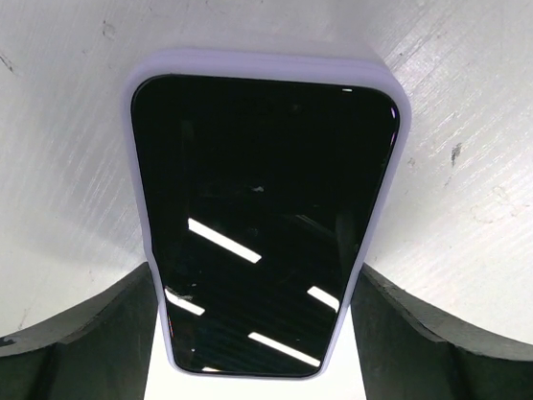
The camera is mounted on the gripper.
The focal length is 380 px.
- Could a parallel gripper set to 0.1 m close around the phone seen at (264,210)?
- yep
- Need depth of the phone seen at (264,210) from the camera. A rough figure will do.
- About 0.12 m from the camera.
